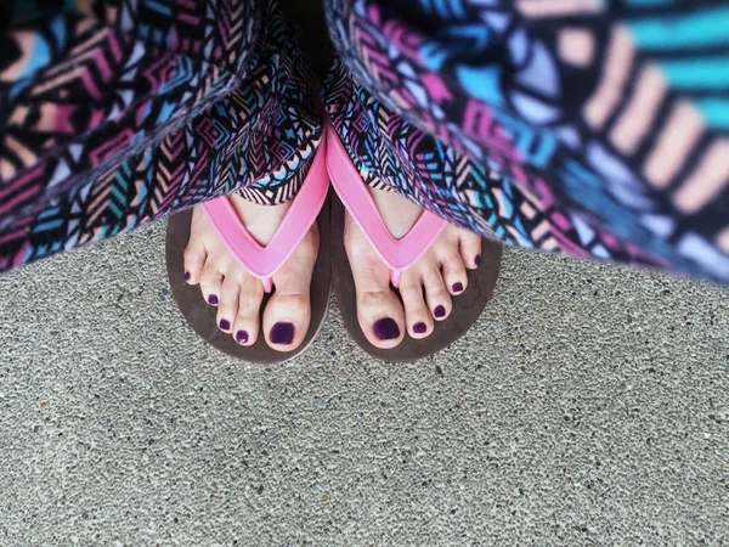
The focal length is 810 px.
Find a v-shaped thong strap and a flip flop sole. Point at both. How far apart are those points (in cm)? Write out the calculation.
V-shaped thong strap: at (372, 215), depth ≈ 51.1 cm
Flip flop sole: at (442, 328), depth ≈ 51.8 cm
Offset across the image ≈ 8.4 cm
Depth offset = 51.8 - 51.1 = 0.7 cm
Total distance = √(offset across the image² + depth offset²) = √(8.4² + 0.7²) = 8.4 cm
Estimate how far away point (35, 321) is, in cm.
52.7
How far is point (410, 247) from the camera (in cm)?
51.5
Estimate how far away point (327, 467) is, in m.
0.50
